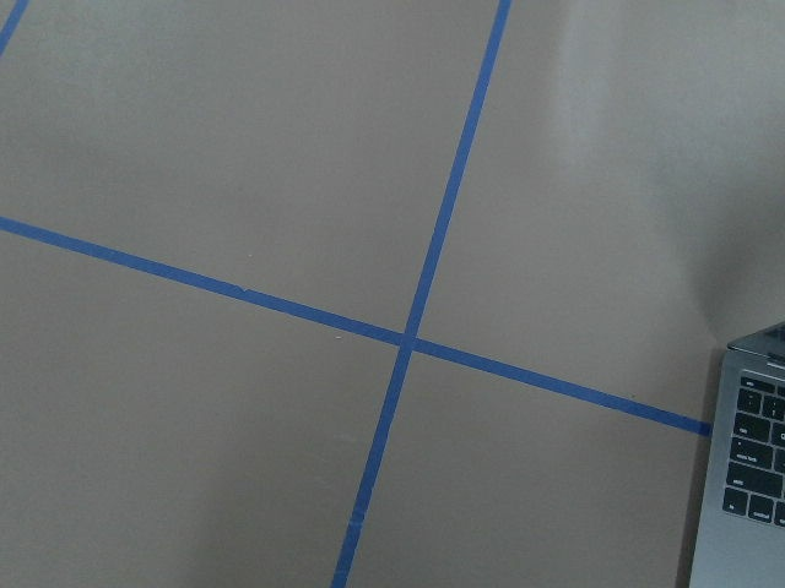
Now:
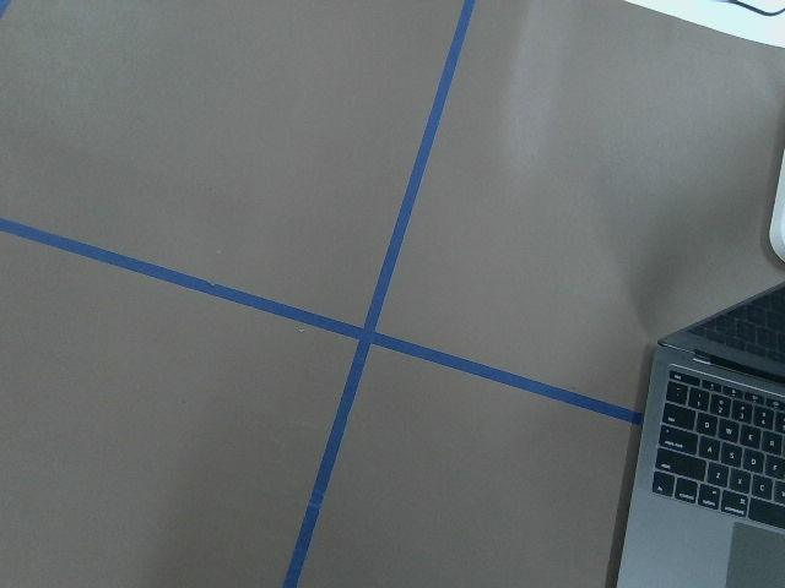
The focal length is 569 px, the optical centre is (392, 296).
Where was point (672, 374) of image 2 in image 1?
[744, 380]
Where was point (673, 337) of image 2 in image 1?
[745, 340]
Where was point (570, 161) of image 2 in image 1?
[626, 148]
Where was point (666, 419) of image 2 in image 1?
[738, 430]
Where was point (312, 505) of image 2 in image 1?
[353, 524]
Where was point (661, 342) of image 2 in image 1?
[731, 345]
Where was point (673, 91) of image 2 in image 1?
[739, 68]
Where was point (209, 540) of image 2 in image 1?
[246, 561]
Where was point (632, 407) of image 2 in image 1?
[699, 417]
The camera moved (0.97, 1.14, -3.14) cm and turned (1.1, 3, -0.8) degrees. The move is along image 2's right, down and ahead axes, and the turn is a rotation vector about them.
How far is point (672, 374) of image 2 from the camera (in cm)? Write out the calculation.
Match in image 1: (744, 380)
Lens distortion: small
Without the rotation = (744, 380) rotated by (-1.1, -3, 0.8) degrees = (704, 393)
Disparity in x = 704 - 672 = 32 px
Pixels from centre = 704 - 392 = 312 px
Depth = (focal length · move right - pixels from centre · move ahead) / disparity = (569 · 0.97 - 312 · (-3.14)) / 32 = (551.93 - (-979.68)) / 32 = 1531.61 / 32 = 47.9 cm
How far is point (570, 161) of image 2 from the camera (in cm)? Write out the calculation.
Match in image 1: (626, 148)
Lens distortion: small
Without the rotation = (626, 148) rotated by (-1.1, -3, 0.8) degrees = (593, 165)
Disparity in x = 593 - 570 = 23 px
Pixels from centre = 593 - 392 = 201 px
Depth = (focal length · move right - pixels from centre · move ahead) / disparity = (569 · 0.97 - 201 · (-3.14)) / 23 = (551.93 - (-631.14)) / 23 = 1183.07 / 23 = 51.4 cm
